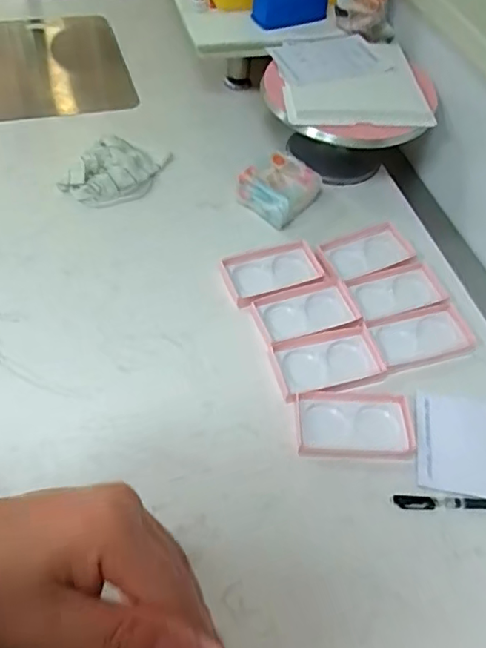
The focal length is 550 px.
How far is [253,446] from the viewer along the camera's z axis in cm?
69.4

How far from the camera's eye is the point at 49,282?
0.836 meters

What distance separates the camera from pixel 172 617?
0.231 meters

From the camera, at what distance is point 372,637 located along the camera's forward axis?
586 mm

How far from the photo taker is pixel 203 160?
1.030m

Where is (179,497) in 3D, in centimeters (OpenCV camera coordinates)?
(-7.5, 20.5, 65.5)

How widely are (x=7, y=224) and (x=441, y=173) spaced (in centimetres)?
77.5

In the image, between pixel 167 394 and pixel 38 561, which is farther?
pixel 167 394

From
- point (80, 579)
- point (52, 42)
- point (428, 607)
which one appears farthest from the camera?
point (52, 42)

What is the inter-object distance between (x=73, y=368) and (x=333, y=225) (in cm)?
53.1

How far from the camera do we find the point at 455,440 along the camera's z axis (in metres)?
0.725

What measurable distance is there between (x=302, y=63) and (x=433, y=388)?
2.014ft

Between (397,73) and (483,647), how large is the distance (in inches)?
32.88

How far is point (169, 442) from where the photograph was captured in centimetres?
68.8

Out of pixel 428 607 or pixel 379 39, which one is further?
pixel 379 39

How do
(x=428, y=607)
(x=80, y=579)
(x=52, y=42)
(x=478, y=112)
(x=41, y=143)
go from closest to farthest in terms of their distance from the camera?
(x=80, y=579) < (x=428, y=607) < (x=478, y=112) < (x=41, y=143) < (x=52, y=42)

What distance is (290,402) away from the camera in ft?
2.382

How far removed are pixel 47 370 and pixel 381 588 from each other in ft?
1.605

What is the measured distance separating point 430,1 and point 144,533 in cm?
110.1

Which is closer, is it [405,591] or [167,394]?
[405,591]

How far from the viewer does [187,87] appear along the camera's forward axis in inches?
48.77

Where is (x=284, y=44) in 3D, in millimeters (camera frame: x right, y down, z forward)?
(75, -513, 1010)

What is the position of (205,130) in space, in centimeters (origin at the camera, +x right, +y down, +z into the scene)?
(-7.3, -37.5, 107.0)
